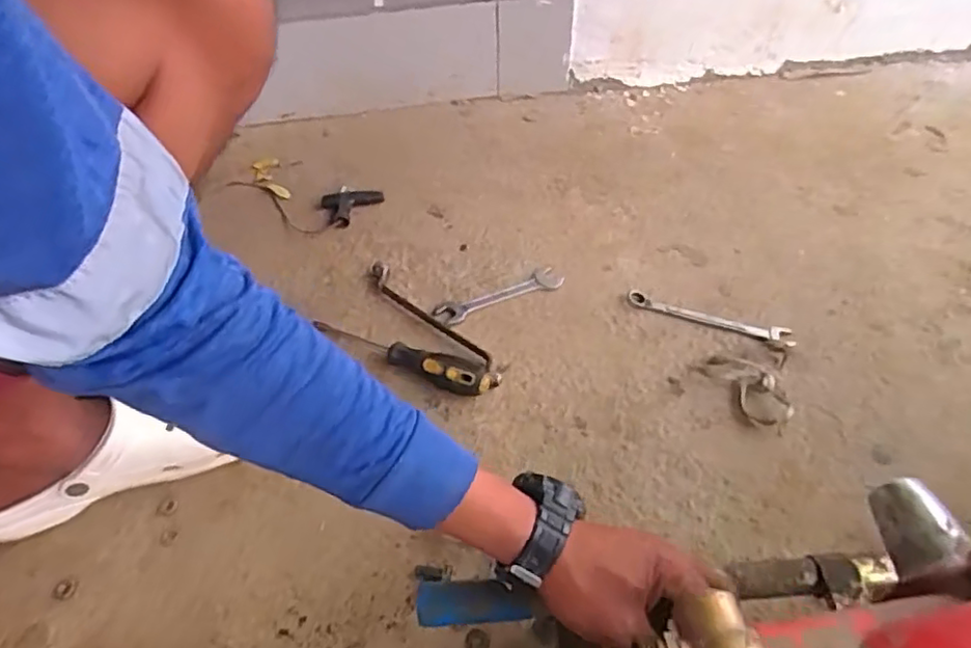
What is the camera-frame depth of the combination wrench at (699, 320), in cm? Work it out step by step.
Edge pixels: (625, 295), (795, 343)
Physical span across the line of sight: about 19.5 cm
Span in the image = sqrt((795 - 625)^2 + (343 - 295)^2) = 177 px
Focal length: about 630 px
Distance from the camera = focal length * physical span / span in the image = 630 * 19.5 / 177 = 69.4 cm
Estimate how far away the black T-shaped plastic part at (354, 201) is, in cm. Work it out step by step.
Edge pixels: (327, 222), (383, 193)
Physical span across the line of sight: about 8.1 cm
Span in the image = sqrt((383 - 327)^2 + (222 - 193)^2) = 63 px
Distance from the camera = focal length * physical span / span in the image = 630 * 8.1 / 63 = 81.0 cm
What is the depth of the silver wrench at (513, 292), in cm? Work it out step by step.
Edge pixels: (435, 320), (559, 275)
Physical span across the line of sight: about 14.8 cm
Span in the image = sqrt((559 - 435)^2 + (320 - 275)^2) = 132 px
Distance from the camera = focal length * physical span / span in the image = 630 * 14.8 / 132 = 70.6 cm
